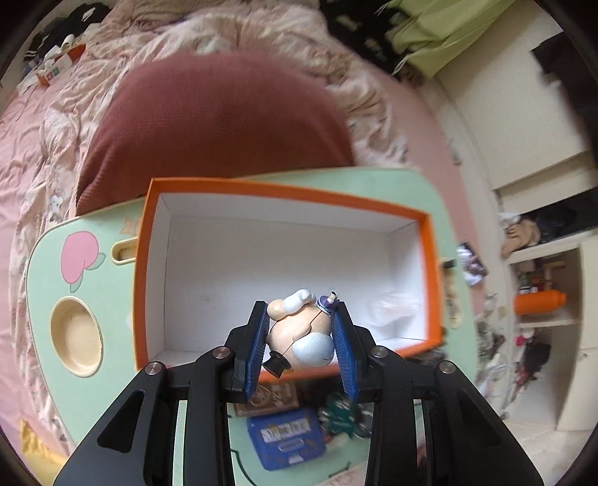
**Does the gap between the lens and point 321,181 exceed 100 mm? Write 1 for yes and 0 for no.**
1

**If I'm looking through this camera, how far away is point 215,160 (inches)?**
9.3

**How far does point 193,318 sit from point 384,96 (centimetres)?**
82.4

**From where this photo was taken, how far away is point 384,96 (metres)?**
0.616

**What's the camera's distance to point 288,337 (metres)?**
0.104

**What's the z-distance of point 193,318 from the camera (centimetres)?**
22.0

